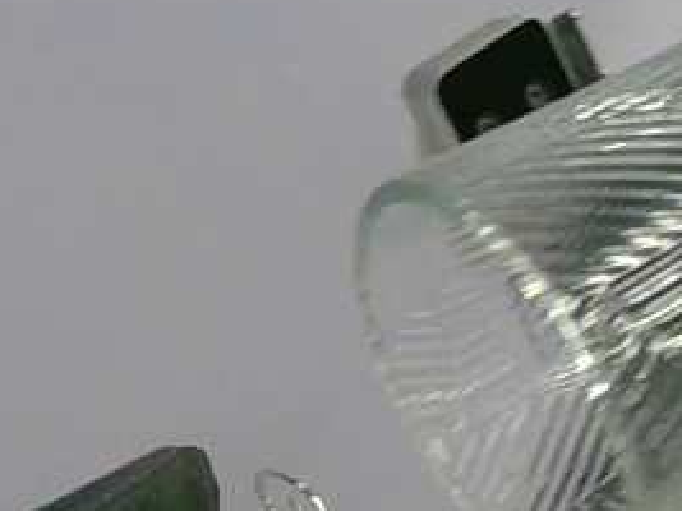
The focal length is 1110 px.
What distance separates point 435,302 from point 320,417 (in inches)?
28.97

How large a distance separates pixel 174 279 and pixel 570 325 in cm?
76.2

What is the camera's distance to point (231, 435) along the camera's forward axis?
873mm

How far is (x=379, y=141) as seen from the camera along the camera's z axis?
853 millimetres

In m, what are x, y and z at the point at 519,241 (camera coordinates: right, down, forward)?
(0.022, -0.002, 0.134)

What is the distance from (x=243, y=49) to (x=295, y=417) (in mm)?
278

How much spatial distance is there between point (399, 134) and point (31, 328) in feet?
1.030

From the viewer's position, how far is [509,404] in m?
0.133

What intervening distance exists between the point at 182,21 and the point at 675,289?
0.770 m

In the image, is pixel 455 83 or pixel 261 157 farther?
pixel 261 157

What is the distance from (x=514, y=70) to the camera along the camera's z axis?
32.1cm

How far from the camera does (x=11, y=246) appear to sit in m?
0.891

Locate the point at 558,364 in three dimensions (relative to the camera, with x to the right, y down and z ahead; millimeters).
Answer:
(26, 13, 128)

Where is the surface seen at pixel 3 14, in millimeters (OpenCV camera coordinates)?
(-237, -174, 881)

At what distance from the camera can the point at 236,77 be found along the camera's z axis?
33.99 inches

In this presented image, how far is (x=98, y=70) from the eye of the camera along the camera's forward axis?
0.876m

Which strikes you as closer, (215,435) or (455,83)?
(455,83)

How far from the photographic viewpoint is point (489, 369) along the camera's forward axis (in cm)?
13.4

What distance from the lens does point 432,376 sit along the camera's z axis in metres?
0.141

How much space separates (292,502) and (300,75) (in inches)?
12.71
